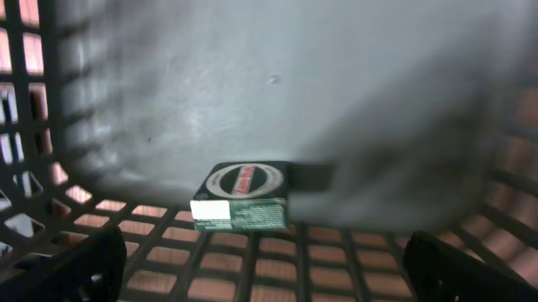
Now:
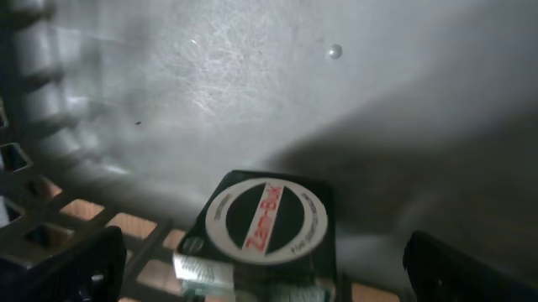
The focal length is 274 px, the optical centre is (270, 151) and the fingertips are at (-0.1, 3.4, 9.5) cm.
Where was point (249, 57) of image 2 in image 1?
[223, 87]
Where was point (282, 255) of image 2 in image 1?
[256, 193]
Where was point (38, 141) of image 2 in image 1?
[73, 162]
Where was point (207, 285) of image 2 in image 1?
[212, 220]
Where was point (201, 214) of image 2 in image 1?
[202, 184]
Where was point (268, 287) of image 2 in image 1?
[249, 207]
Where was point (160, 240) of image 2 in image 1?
[172, 217]
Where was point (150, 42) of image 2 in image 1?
[158, 84]
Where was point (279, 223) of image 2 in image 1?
[253, 181]
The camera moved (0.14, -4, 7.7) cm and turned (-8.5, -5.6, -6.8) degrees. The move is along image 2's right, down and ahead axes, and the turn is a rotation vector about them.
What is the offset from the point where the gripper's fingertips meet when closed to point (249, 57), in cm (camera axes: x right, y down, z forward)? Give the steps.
In image 1: (223, 87)
Lens distortion: small
Corrected for the turn = (223, 87) rotated by (8.5, 5.6, 6.8) degrees = (259, 39)
Disparity in y = 39 - 57 = -18 px
Pixels from centre = 39 - 151 = -112 px
Depth = (focal length * move down - pixels from centre * move ahead) / disparity = (274 * (-4) - (-112) * 7.7) / (-18) = (-1096 - (-862.4)) / (-18) = -233.6 / (-18) = 13.0 cm
Right of the camera = (x - centre x) * depth / focal length = (249 - 270) * 13.0 / 274 = -1.0 cm
Down from the camera = (y - centre y) * depth / focal length = (57 - 151) * 13.0 / 274 = -4.5 cm
Offset = (right, down, depth) - fingertips = (-1.0, -4.5, 13.0) - (-0.1, 3.4, 9.5) = (-0.9, -7.9, 3.5) cm
Between the fingers? no
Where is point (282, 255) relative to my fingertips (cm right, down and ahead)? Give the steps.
In image 1: (256, 193)
Lens distortion: small
Corrected for the turn = (256, 193) rotated by (8.5, 5.6, 6.8) degrees = (280, 152)
Disparity in y = 152 - 255 = -103 px
Pixels from centre = 152 - 151 = 1 px
Depth = (focal length * move down - pixels from centre * move ahead) / disparity = (274 * (-4) - 1 * 7.7) / (-103) = (-1096 - 7.7) / (-103) = -1103.7 / (-103) = 10.7 cm
Right of the camera = (x - centre x) * depth / focal length = (282 - 270) * 10.7 / 274 = 0.5 cm
Down from the camera = (y - centre y) * depth / focal length = (255 - 151) * 10.7 / 274 = 4.1 cm
Offset = (right, down, depth) - fingertips = (0.5, 4.1, 10.7) - (-0.1, 3.4, 9.5) = (0.6, 0.7, 1.2) cm
Between the fingers? maybe
